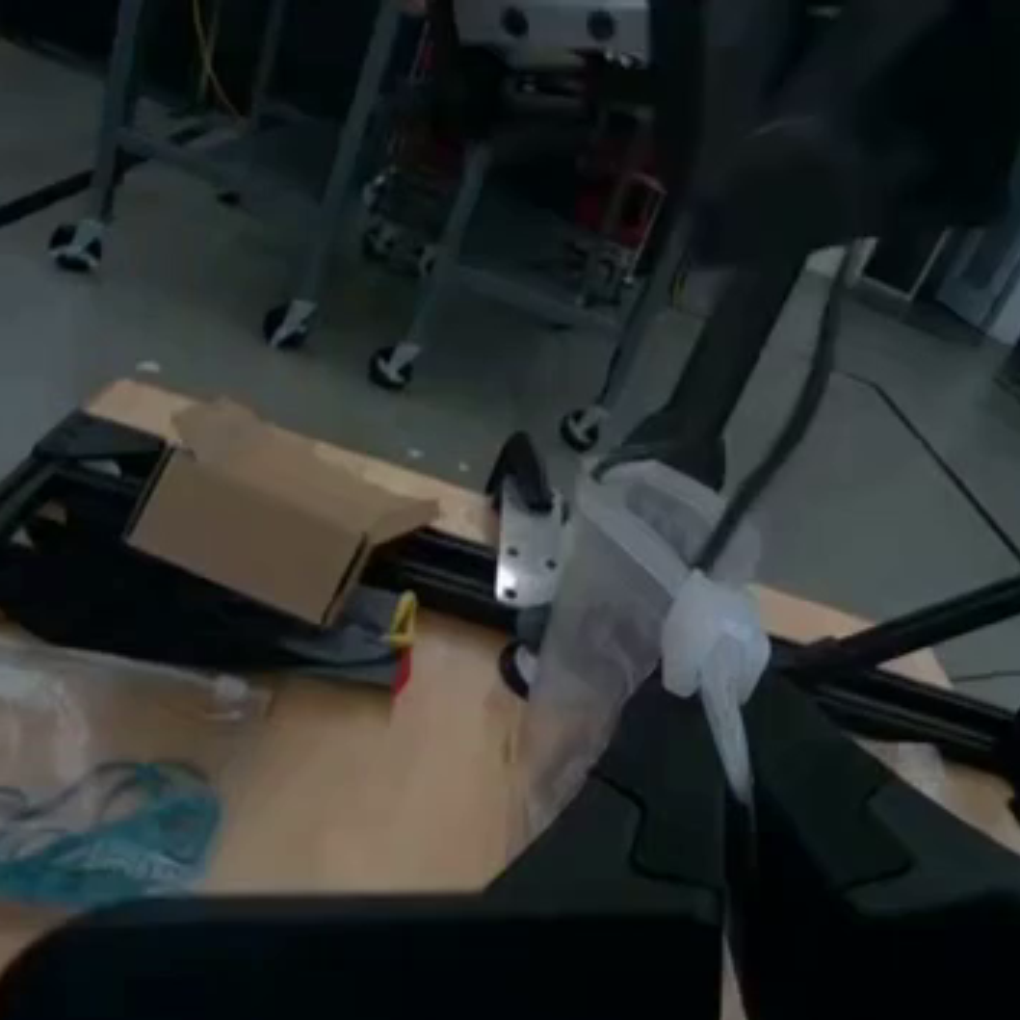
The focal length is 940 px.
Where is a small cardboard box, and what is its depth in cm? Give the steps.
Position in the image: (270, 521)
Endpoints: (164, 466), (368, 555)
Apparent size = sqrt((368 - 164)^2 + (555 - 466)^2) = 223 px
True size ≈ 10.5 cm
Distance = focal length * true size / apparent size = 940 * 10.5 / 223 = 44.3 cm
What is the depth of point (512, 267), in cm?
285.3
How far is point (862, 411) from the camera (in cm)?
467.6
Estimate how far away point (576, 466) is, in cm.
271.8
